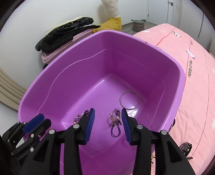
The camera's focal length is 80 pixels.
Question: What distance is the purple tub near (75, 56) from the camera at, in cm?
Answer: 18.9

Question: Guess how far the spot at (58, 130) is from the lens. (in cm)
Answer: 23.0

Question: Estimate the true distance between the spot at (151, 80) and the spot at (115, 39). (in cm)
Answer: 15.3

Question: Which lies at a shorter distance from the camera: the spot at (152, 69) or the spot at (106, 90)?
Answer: spot at (152, 69)

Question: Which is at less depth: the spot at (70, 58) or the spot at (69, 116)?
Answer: spot at (70, 58)

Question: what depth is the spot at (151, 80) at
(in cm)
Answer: 20.7

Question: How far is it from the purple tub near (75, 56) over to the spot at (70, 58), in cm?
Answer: 1.5

